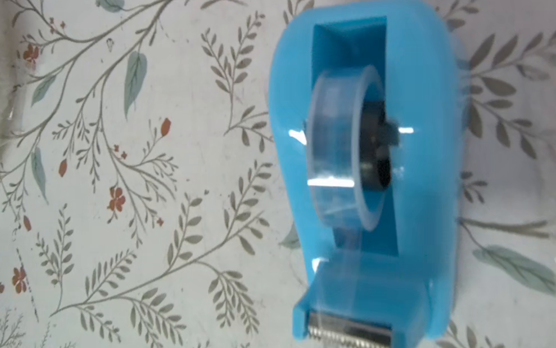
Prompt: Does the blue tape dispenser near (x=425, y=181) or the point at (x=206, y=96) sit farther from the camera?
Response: the point at (x=206, y=96)

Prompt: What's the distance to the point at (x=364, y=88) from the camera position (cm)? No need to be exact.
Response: 10cm

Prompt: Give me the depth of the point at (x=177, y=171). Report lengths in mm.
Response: 195mm

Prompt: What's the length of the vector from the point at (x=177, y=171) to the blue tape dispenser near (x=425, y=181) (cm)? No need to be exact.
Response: 13cm

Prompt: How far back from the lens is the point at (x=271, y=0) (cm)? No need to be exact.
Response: 16cm

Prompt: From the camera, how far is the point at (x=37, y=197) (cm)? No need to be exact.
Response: 26cm

